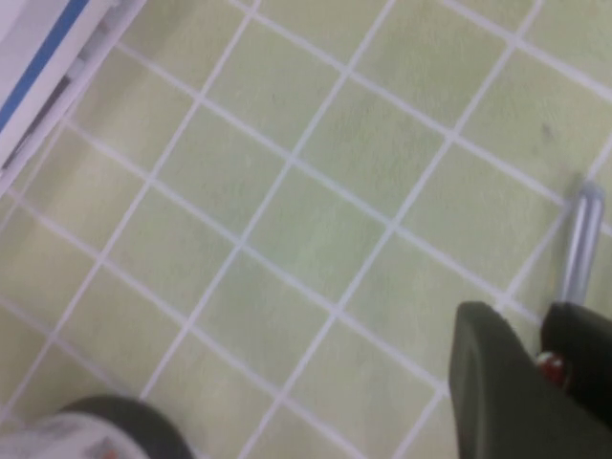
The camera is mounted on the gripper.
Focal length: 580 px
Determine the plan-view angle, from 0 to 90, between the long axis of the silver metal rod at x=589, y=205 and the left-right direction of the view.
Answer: 79 deg
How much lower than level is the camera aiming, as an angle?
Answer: 78 deg
